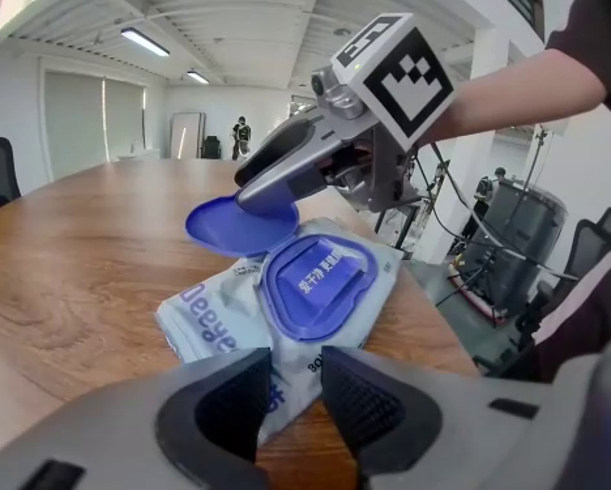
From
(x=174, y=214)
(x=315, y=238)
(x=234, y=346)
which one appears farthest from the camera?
(x=174, y=214)

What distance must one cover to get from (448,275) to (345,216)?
1949 millimetres

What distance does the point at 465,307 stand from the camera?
1372mm

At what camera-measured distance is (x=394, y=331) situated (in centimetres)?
14.2

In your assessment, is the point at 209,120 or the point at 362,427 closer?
the point at 362,427

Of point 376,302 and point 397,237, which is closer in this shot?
point 376,302

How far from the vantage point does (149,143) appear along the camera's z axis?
394.6 centimetres

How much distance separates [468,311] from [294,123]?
190.2 centimetres

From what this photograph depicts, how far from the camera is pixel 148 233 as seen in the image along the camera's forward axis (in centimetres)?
20.3

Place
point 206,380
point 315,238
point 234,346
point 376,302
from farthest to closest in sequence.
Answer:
point 315,238 → point 376,302 → point 234,346 → point 206,380

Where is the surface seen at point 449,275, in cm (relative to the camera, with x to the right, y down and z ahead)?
(141.7, 28.9, 169.9)

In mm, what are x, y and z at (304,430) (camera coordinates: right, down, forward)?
(1, 94, 78)

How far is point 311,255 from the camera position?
0.498 ft

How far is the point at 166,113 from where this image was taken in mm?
4084

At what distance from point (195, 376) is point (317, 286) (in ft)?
0.287

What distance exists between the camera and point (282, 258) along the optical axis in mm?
146

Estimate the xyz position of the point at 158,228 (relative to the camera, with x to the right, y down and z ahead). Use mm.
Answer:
(-190, -23, 218)

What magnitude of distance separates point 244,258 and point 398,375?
0.405 ft

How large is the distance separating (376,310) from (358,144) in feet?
0.394

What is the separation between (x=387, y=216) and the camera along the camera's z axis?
2.174 meters

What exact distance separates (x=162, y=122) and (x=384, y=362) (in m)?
6.697

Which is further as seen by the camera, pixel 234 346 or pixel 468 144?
pixel 468 144

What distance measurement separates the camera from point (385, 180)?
0.152 meters
